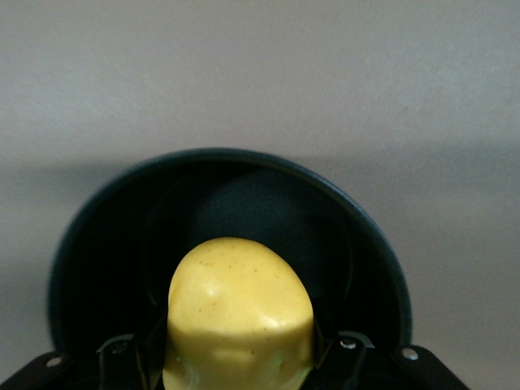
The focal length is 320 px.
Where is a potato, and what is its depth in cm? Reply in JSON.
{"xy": [240, 305], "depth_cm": 12.9}
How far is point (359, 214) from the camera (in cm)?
15.8
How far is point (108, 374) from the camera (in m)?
0.095
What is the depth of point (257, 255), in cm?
14.7
